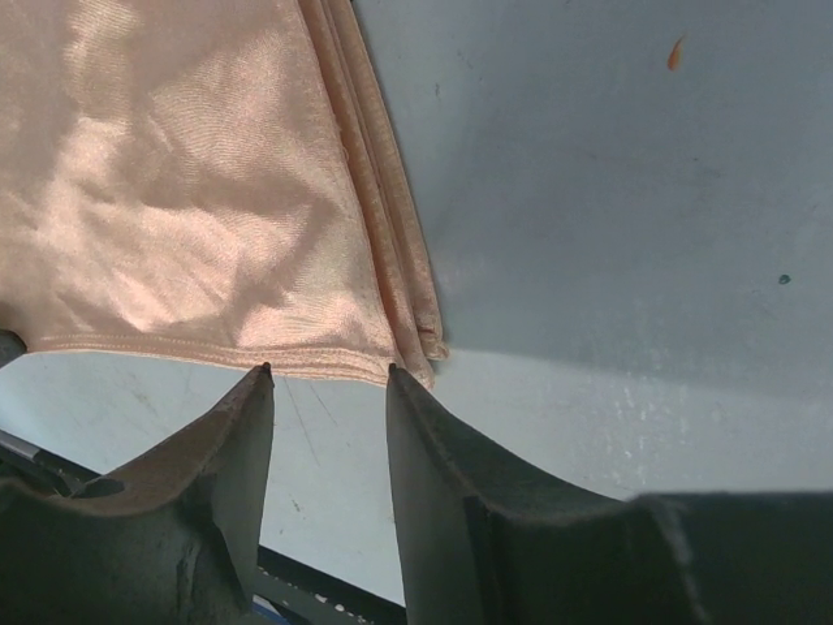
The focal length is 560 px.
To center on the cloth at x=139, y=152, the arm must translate left.
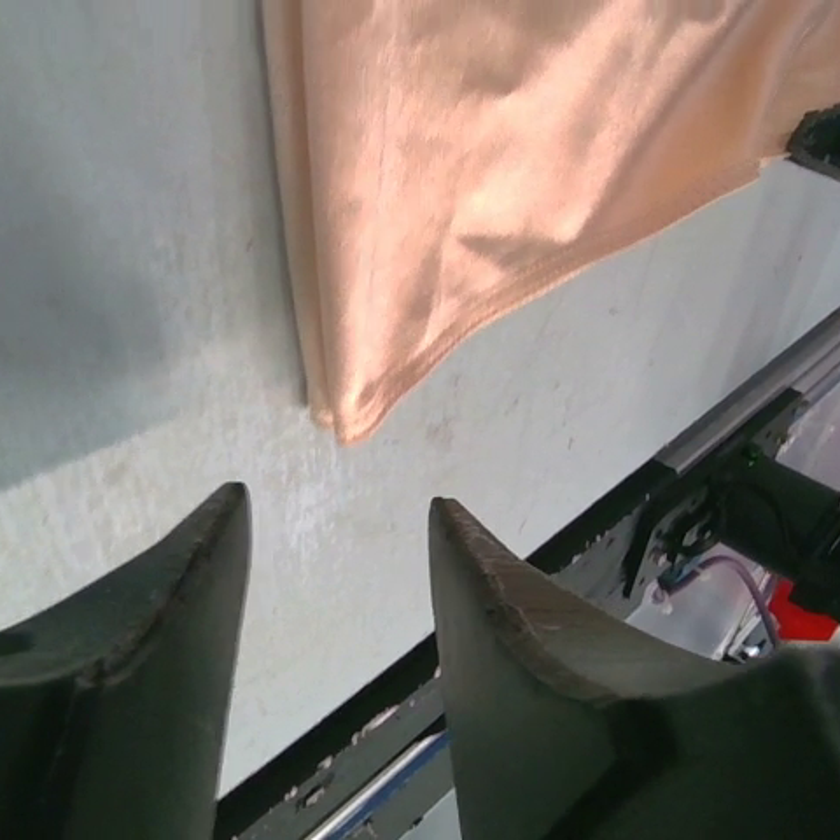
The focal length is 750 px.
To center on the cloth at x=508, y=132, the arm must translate right.
